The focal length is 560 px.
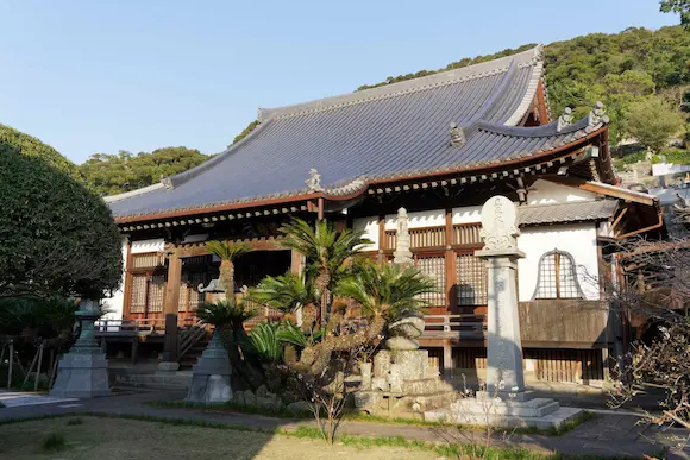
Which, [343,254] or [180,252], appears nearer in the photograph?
[343,254]

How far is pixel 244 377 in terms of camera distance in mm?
11100

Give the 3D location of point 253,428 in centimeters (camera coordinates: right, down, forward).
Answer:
(-137, 298, 841)

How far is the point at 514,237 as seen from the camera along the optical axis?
937cm

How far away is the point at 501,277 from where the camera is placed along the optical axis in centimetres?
911

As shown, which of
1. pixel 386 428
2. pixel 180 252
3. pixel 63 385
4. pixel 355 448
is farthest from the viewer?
pixel 180 252

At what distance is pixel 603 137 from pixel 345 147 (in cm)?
945

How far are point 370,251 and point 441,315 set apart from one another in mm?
2848

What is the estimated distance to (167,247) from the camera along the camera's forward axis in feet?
57.0

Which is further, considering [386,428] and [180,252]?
[180,252]

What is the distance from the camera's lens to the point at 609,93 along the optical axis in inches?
2417

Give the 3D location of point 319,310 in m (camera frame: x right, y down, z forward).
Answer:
(-0.52, 1.65, 11.46)

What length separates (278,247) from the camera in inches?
595

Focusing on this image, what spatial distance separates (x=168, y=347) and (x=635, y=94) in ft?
199

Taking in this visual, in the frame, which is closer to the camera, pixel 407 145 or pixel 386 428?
pixel 386 428

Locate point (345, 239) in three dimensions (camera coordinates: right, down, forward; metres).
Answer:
(0.01, 0.18, 10.32)

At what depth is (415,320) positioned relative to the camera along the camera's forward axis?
34.4 ft

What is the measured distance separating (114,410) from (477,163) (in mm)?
9485

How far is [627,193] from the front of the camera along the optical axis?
1320cm

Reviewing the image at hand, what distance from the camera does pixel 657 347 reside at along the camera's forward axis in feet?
21.5

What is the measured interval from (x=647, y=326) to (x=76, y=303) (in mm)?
14744

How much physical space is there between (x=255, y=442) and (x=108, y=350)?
14.7m

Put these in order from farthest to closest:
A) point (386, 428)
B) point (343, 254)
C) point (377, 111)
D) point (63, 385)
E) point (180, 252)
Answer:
point (377, 111) → point (180, 252) → point (63, 385) → point (343, 254) → point (386, 428)
